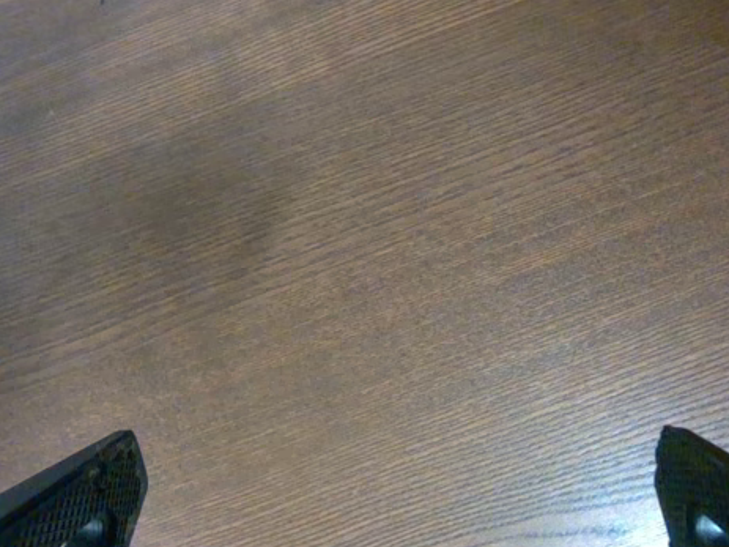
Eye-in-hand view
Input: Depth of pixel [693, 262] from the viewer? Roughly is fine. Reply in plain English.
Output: Relative to the camera, pixel [693, 262] sits at a depth of 250 millimeters.
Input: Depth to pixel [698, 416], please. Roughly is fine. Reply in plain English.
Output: Pixel [698, 416] sits 239 millimeters from the camera.
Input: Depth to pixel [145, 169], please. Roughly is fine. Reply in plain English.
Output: Pixel [145, 169] sits 280 millimeters from the camera.
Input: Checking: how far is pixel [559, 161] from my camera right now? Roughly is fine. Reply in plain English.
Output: Pixel [559, 161] appears at a camera distance of 262 millimeters.
